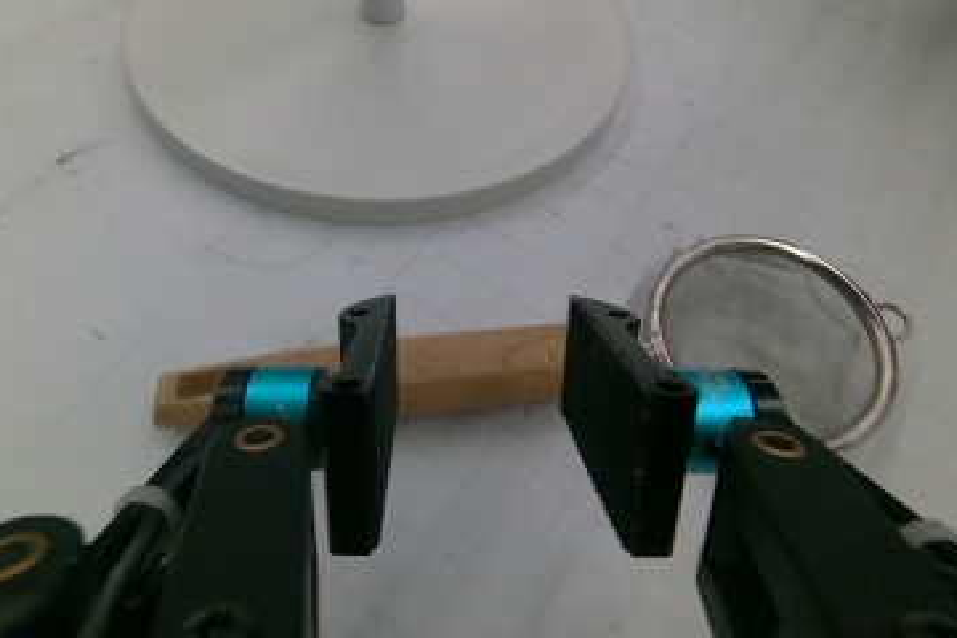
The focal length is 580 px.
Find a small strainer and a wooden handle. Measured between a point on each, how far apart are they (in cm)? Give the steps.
Small strainer: pixel (758, 309), depth ~ 19.1 cm
Wooden handle: pixel (487, 368), depth ~ 15.6 cm
Gap in the image plane ~ 9.5 cm
Depth gap = 19.1 - 15.6 = 3.5 cm
Straight-line distance = sqrt(gap in the image plane**2 + depth gap**2) = sqrt(9.5**2 + 3.5**2) = 10.1 cm
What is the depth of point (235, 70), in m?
0.22
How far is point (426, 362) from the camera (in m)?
0.16
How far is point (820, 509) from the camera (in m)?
0.06
